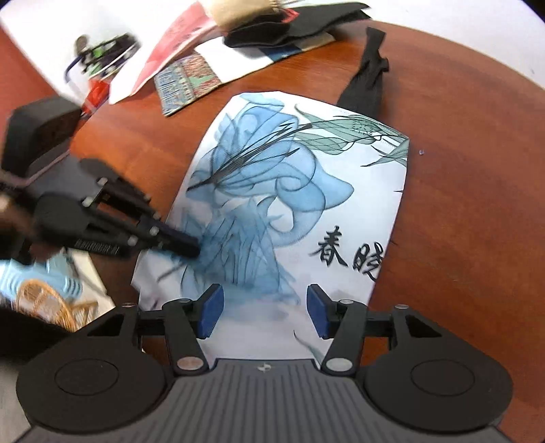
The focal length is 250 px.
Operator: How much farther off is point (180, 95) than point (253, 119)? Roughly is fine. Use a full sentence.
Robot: Depth-wise, point (180, 95) exceeds point (253, 119) by 15 cm.
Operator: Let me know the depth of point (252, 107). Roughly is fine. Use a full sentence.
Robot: In camera coordinates, point (252, 107) has a depth of 25 cm.
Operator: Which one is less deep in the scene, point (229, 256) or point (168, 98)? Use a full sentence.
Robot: Looking at point (229, 256) and point (168, 98), what sits nearer the lens is point (229, 256).
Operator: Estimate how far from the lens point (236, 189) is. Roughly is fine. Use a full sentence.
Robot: From the lens, point (236, 189) is about 23 cm away.
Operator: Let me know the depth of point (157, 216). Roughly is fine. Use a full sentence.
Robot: In this image, the depth of point (157, 216) is roughly 22 cm.
